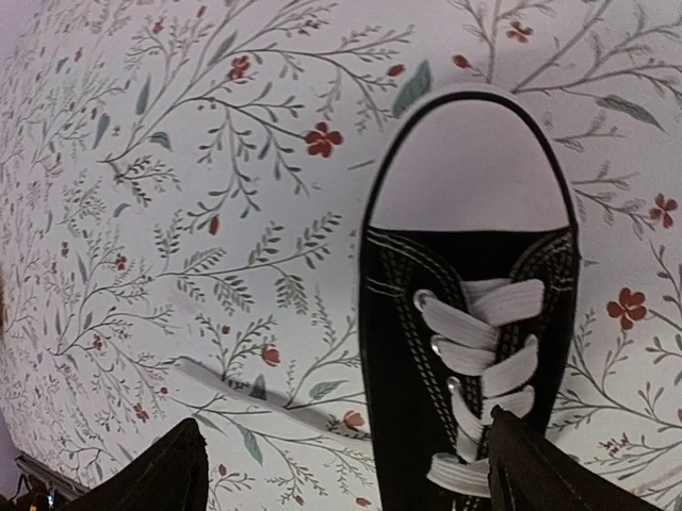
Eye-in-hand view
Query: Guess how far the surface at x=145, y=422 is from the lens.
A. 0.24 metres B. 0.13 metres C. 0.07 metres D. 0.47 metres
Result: A. 0.24 metres
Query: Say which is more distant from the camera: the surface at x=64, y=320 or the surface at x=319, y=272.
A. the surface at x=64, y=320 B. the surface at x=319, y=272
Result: A. the surface at x=64, y=320
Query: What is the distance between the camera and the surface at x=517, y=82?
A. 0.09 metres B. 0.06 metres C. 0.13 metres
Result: C. 0.13 metres
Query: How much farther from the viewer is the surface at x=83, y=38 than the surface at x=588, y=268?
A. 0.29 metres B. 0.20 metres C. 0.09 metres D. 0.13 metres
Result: D. 0.13 metres
